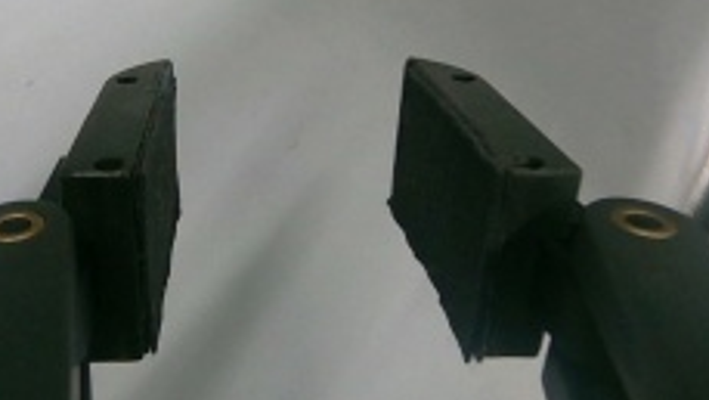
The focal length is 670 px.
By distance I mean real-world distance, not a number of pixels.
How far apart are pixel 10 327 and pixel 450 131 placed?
6.1 centimetres

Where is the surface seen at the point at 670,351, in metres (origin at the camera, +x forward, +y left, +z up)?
(0.064, -0.027, -0.013)

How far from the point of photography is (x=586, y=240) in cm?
8.0

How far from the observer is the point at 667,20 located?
0.691 ft

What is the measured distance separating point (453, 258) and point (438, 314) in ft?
0.188

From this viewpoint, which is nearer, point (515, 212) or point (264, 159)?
point (515, 212)

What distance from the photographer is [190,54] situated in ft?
0.528

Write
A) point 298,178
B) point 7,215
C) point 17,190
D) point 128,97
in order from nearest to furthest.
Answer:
1. point 7,215
2. point 128,97
3. point 17,190
4. point 298,178

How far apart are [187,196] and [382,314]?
49 millimetres

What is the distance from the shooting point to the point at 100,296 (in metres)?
0.080

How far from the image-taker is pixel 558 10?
0.659ft

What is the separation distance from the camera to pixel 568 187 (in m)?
0.084

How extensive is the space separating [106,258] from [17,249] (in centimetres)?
1.2

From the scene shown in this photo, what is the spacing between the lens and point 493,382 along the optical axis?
0.489ft

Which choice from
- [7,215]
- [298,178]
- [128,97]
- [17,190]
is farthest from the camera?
[298,178]

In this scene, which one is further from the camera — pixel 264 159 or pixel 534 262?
pixel 264 159

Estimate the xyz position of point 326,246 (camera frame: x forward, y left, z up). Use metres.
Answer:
(0.151, 0.007, -0.010)

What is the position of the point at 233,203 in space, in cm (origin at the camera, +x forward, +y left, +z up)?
(14.9, 2.7, -0.1)

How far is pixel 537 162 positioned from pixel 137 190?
0.049 meters

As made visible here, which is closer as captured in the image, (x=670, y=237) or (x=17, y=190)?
(x=670, y=237)

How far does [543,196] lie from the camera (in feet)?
0.276

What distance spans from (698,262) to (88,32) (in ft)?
0.447

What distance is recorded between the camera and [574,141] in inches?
7.17
